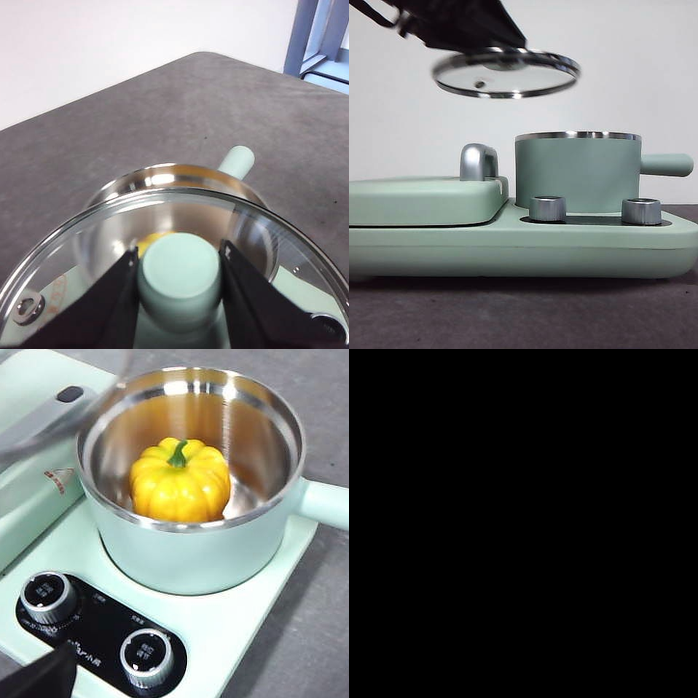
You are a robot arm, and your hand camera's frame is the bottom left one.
Operator: How far away is the pumpkin at (179, 480) from the hand's fingertips? Answer in centimeters.
Robot: 21.7 centimetres
